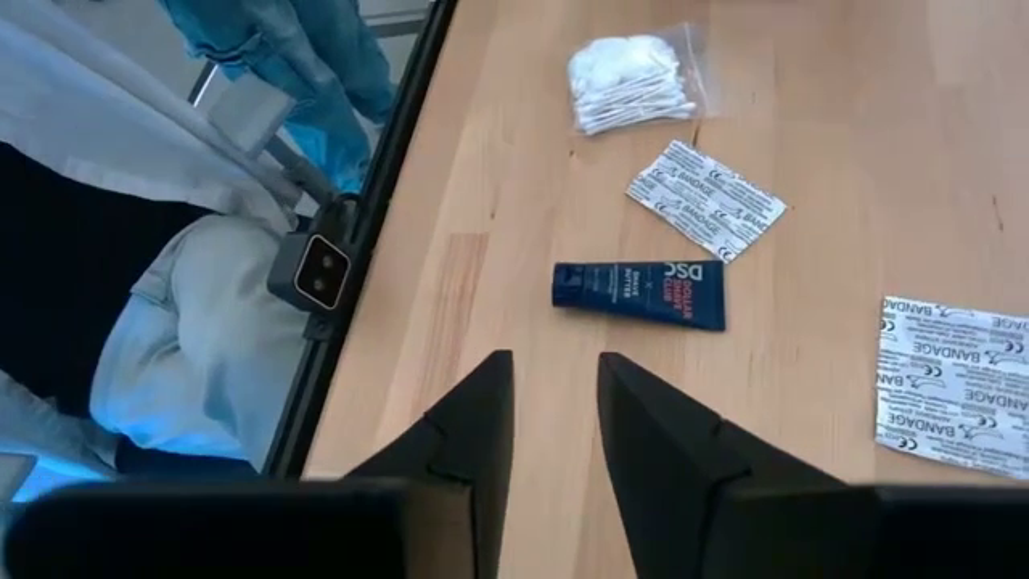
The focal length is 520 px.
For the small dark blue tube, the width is 1.3 inches.
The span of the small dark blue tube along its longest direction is 4.0 inches.
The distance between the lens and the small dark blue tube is 12.3 inches.
